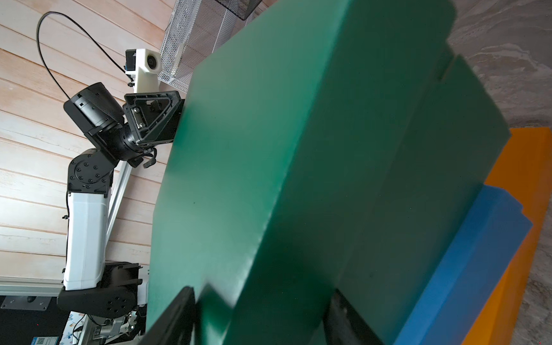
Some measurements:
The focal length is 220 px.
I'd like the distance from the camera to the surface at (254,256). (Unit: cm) 6.9
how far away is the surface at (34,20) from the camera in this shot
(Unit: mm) 511
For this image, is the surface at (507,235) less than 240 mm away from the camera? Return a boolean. true
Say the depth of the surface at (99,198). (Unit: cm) 35.5
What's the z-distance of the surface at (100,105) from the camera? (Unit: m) 0.333
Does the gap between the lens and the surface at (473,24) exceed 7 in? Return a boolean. true
